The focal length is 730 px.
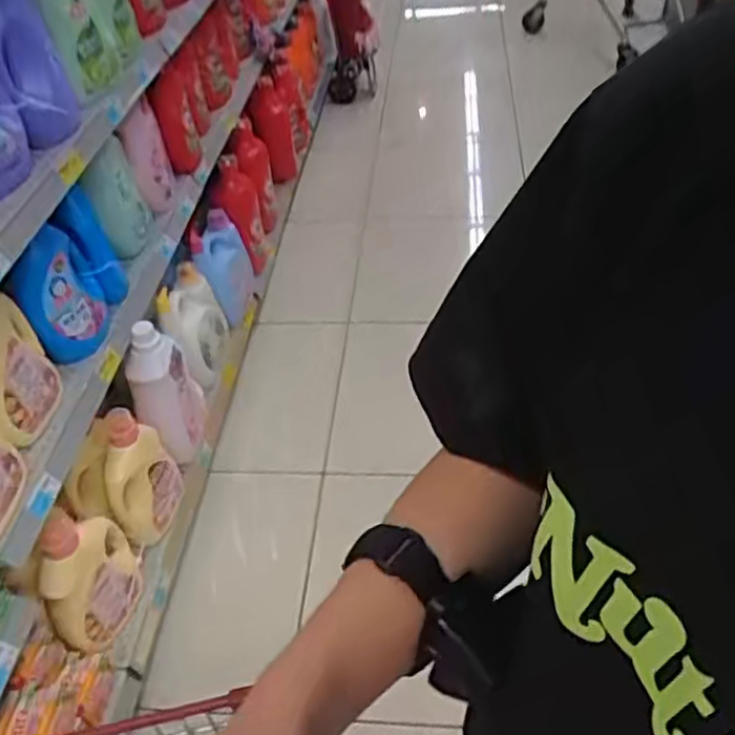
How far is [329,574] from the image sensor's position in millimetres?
1538

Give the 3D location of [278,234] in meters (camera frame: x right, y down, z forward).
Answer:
(-0.248, -0.371, 2.044)

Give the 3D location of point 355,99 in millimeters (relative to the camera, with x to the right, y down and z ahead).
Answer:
(-41, -913, 2490)

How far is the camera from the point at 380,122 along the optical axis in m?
2.748

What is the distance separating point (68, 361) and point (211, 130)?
621mm

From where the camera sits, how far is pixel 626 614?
27.0cm

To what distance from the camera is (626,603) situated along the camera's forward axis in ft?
0.883

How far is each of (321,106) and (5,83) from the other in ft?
4.091

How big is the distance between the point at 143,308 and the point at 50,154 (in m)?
0.397

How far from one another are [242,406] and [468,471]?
55.48 inches

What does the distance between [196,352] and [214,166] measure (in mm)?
425

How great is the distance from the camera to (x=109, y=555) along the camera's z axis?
1307 mm

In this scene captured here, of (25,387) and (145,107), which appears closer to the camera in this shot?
(25,387)

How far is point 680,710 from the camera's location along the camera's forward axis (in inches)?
9.65

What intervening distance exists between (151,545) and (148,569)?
1.87 inches

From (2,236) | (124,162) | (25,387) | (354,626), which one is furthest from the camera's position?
(124,162)

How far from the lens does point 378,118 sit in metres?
2.725

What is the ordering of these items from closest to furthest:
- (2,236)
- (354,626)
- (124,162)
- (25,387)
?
1. (354,626)
2. (2,236)
3. (25,387)
4. (124,162)

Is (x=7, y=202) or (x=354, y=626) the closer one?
(x=354, y=626)

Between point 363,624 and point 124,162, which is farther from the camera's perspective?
point 124,162

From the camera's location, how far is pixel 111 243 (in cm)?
136.9

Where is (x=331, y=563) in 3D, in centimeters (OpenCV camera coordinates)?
(-7.7, 41.7, 156.0)

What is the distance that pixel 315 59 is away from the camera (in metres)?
2.071
